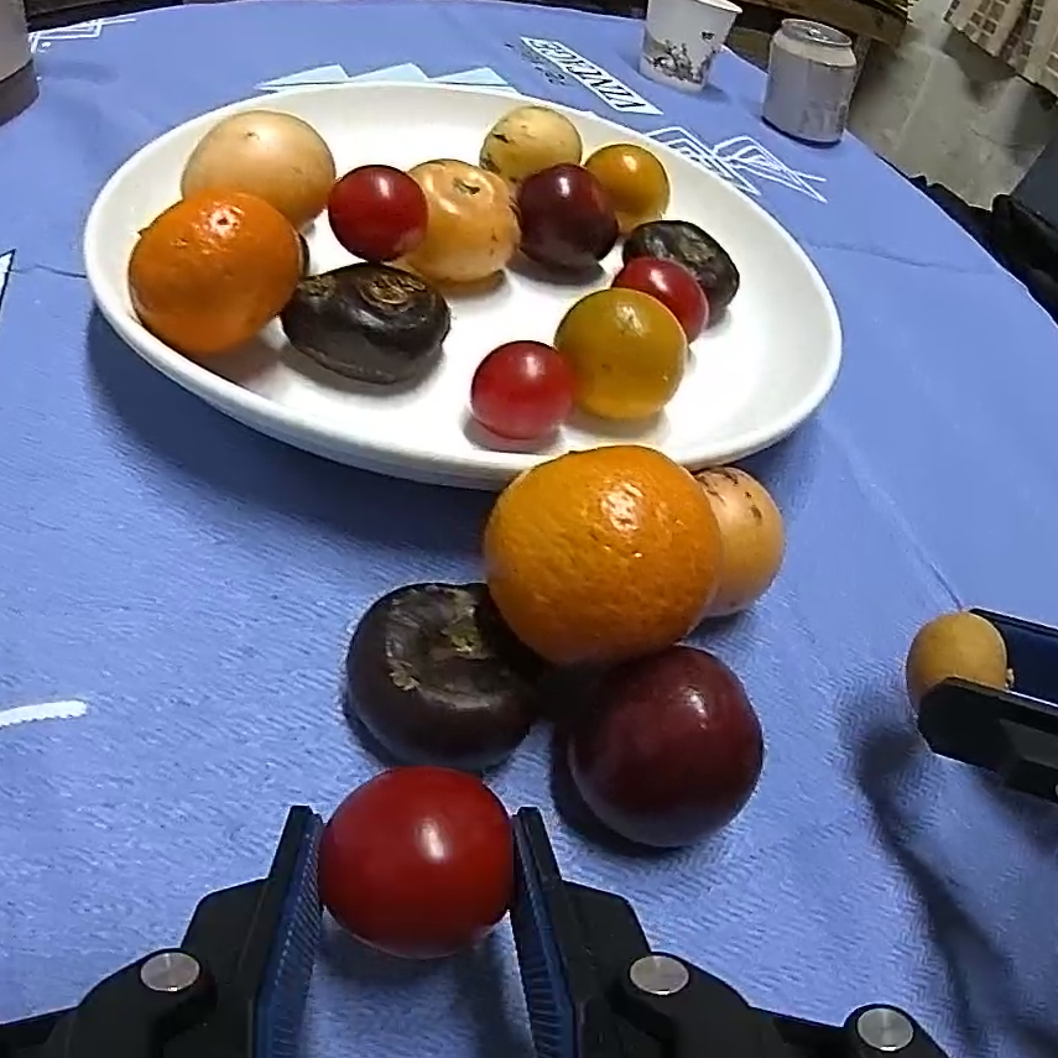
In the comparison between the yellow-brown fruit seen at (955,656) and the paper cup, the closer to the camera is the yellow-brown fruit.
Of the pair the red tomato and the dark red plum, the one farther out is the dark red plum.
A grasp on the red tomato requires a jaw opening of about 3 cm.
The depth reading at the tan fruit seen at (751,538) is 16 cm.
